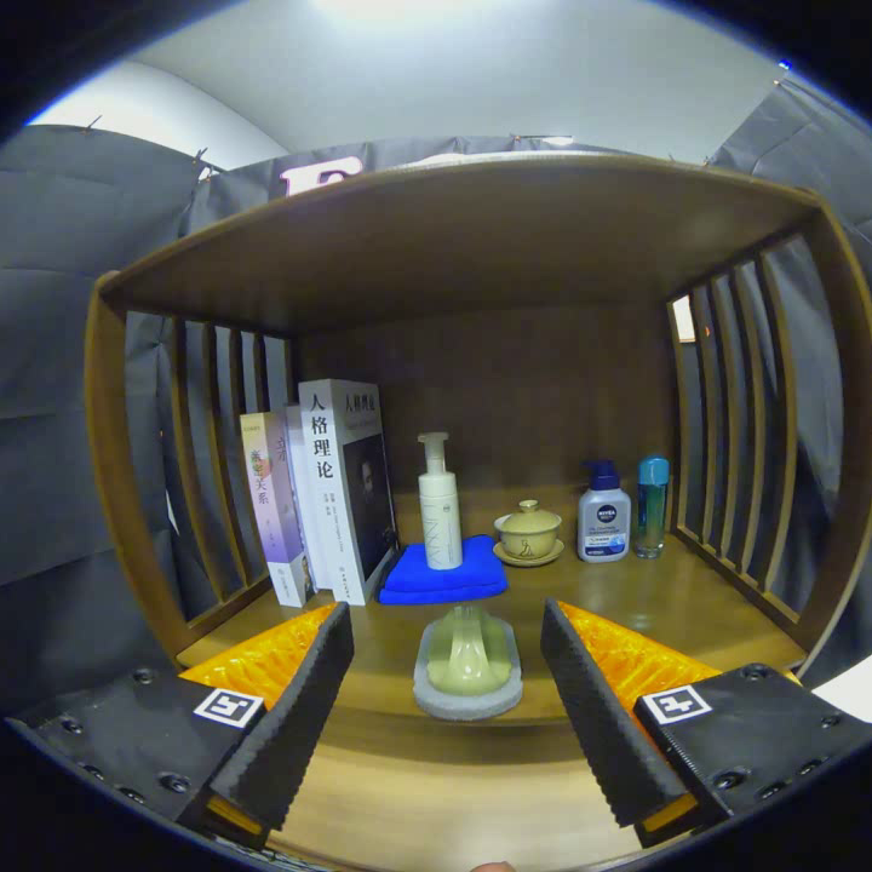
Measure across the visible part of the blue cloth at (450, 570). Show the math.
Physical size ~ 12.4 cm
Edges: (386, 579), (502, 564)
Apparent size = sqrt((502 - 386)**2 + (579 - 564)**2) = 117 px
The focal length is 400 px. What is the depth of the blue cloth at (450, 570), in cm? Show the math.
Depth = focal length * physical size / apparent size = 400 * 12.4 / 117 = 42.4 cm
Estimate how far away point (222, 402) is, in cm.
39.6
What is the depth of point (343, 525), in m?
0.37
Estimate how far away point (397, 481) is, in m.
0.54
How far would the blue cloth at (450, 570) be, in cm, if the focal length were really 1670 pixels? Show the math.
Depth = focal length * physical size / apparent size = 1670 * 12.4 / 117 = 177.0 cm
